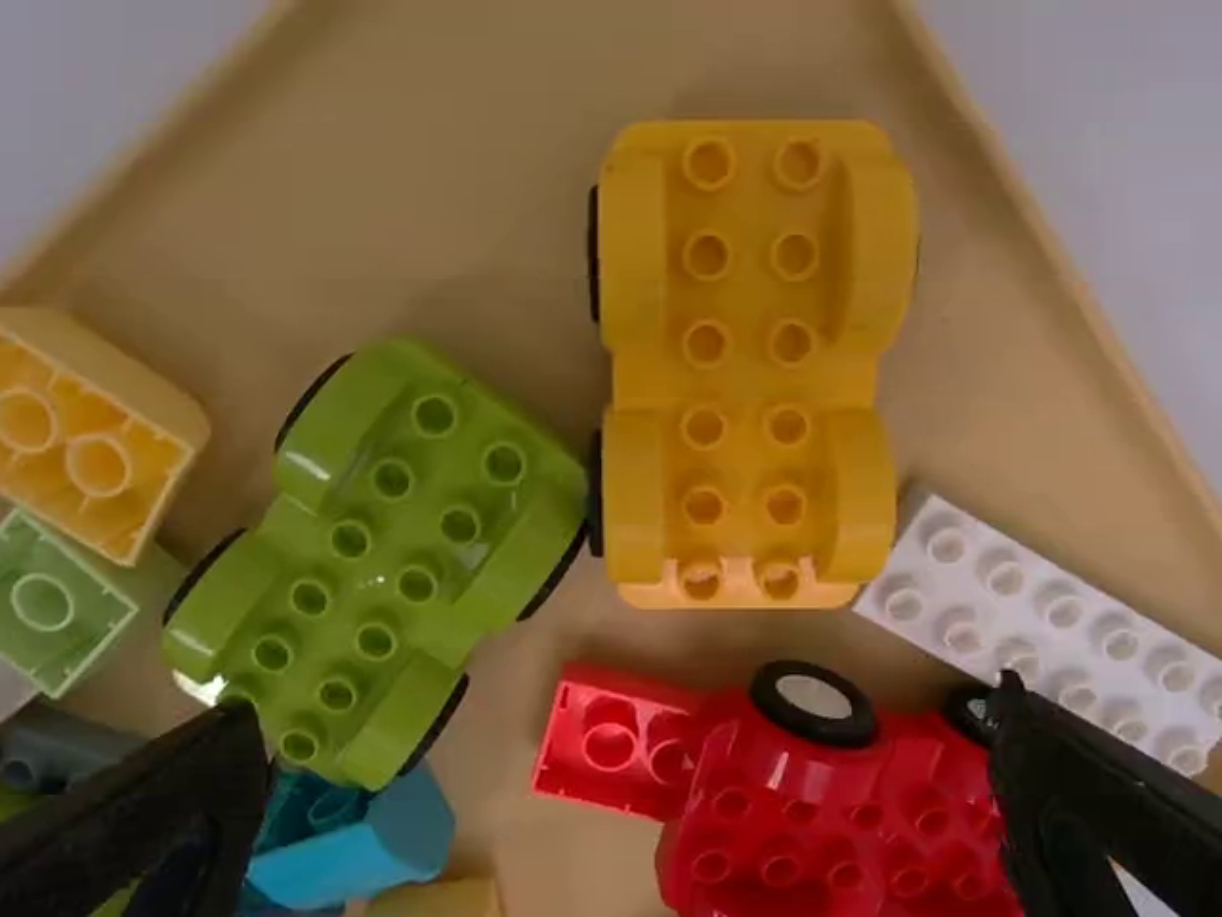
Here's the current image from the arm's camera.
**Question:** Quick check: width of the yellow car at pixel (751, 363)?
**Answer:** around 2.0 in

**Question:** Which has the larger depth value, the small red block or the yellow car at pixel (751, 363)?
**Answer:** the small red block

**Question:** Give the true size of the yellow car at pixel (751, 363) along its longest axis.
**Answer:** around 3.7 in

